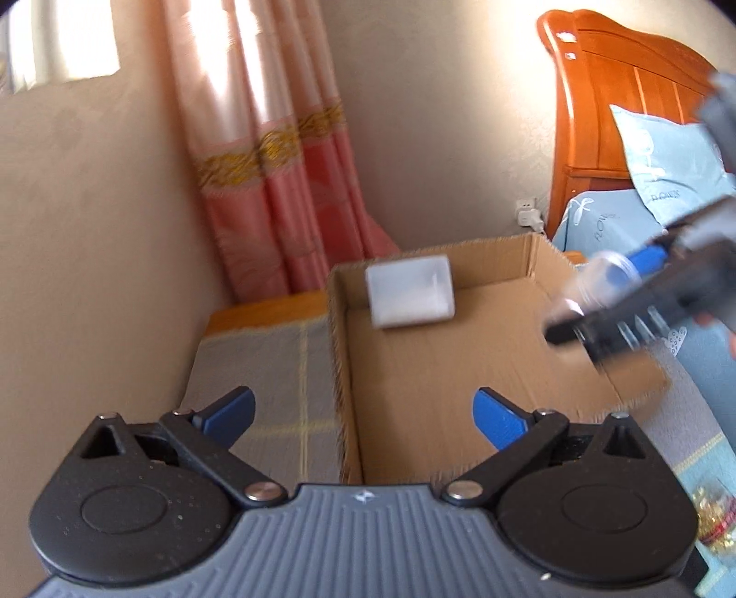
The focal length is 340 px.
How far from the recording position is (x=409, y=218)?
111.0cm

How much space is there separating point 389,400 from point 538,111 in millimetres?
1102

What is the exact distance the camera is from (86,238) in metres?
0.223

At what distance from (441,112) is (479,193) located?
31.5cm

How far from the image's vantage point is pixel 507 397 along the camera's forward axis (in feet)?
0.895

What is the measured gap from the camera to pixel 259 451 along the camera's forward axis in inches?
10.83

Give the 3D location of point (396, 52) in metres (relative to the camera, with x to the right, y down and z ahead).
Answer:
(0.089, -0.735, 0.777)

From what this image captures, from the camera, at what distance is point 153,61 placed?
0.993ft

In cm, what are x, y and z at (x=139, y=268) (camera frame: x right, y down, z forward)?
(-24.2, -4.3, 30.8)

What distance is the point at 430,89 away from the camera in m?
0.856

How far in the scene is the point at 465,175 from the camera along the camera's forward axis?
1.034m

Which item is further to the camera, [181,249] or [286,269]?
[286,269]

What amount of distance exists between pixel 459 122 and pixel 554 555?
1113 mm

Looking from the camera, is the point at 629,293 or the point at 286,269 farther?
the point at 286,269

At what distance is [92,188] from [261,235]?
27.9 cm

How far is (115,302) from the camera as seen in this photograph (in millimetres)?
262

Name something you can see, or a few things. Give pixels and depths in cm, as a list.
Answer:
- plaid cloth (262, 364): 35.7 cm
- wooden headboard (612, 88): 69.6 cm

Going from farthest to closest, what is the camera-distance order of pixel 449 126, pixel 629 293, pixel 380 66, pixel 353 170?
pixel 449 126
pixel 380 66
pixel 353 170
pixel 629 293
